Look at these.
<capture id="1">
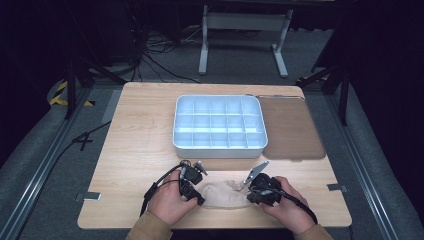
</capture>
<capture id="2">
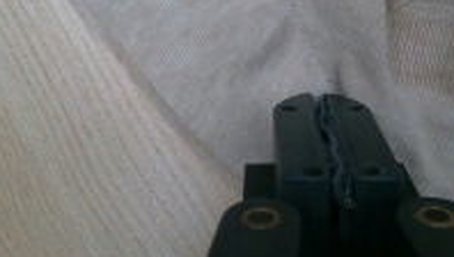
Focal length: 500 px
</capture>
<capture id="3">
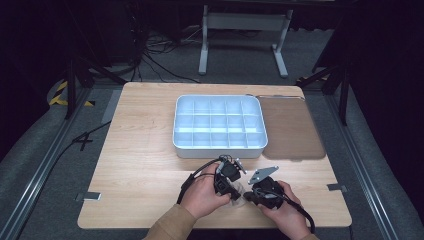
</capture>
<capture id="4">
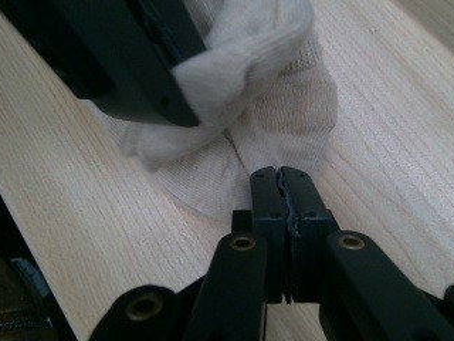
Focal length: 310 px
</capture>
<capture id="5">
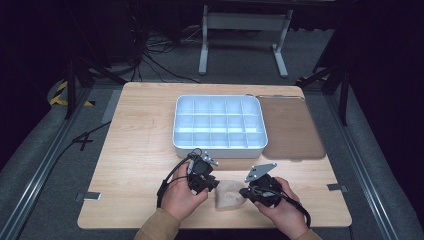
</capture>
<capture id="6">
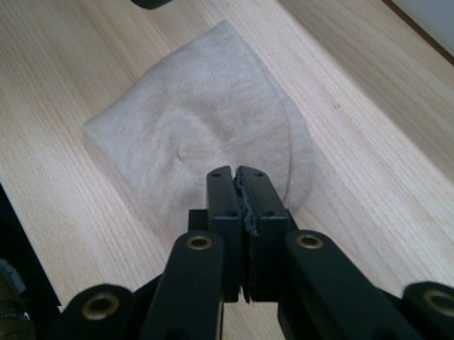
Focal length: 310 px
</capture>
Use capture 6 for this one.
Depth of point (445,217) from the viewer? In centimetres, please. 14.2
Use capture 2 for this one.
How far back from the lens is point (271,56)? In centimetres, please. 11.2
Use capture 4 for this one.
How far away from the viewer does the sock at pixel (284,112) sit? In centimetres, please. 9.8
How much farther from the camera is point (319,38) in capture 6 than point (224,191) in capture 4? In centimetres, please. 6.3
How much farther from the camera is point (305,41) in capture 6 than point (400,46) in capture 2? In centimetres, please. 5.9
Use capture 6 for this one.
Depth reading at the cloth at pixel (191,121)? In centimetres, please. 14.9
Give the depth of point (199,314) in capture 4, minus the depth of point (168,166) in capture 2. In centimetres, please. -7.2
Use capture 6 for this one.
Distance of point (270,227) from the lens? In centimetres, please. 6.4
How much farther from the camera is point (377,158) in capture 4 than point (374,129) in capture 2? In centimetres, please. 3.2
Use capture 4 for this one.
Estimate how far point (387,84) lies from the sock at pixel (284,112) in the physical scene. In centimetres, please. 4.9
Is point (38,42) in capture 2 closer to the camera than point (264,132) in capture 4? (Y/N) N
